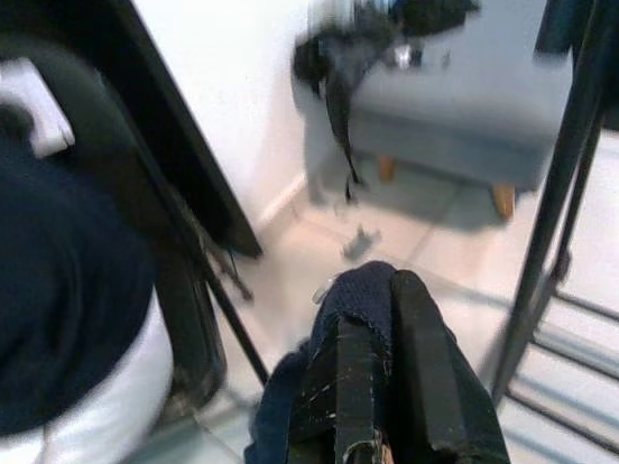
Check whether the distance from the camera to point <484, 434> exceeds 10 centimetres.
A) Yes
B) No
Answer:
B
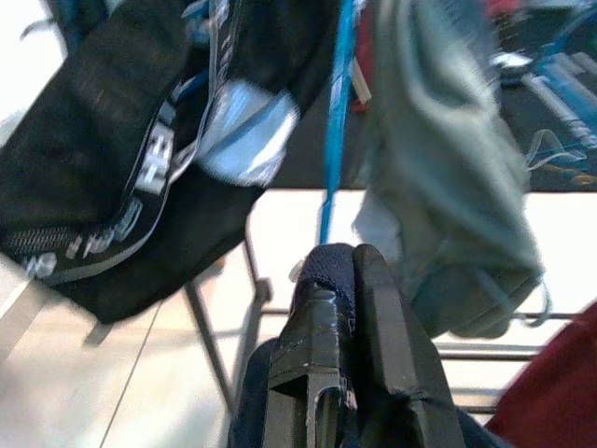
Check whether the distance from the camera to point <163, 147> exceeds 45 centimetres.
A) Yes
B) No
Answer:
B
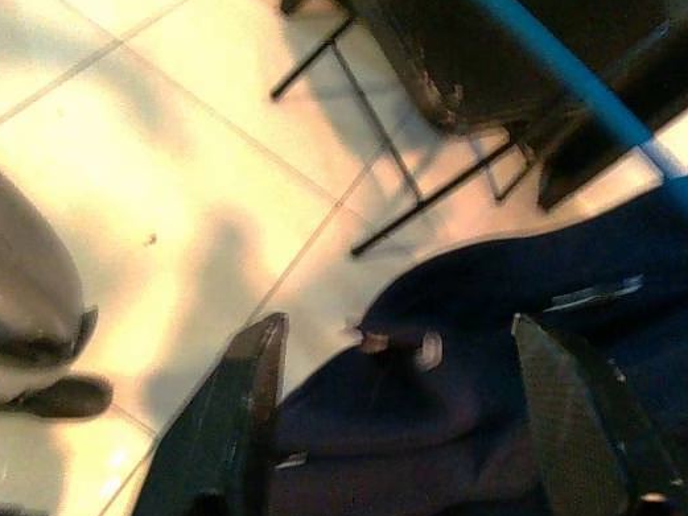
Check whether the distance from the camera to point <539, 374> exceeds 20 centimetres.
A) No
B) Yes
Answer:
A
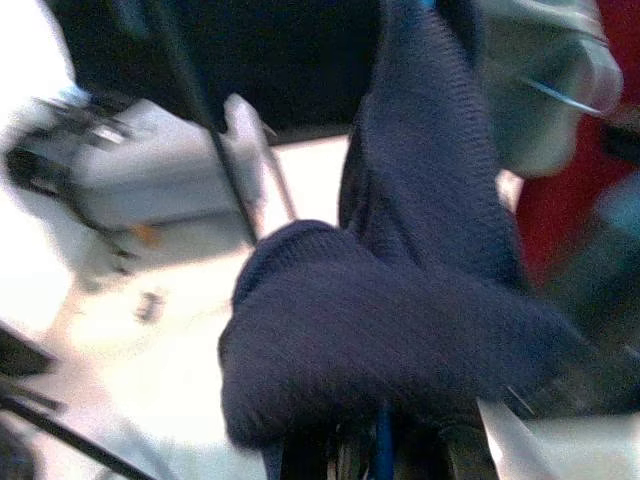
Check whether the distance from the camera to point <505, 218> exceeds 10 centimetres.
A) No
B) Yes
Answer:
A
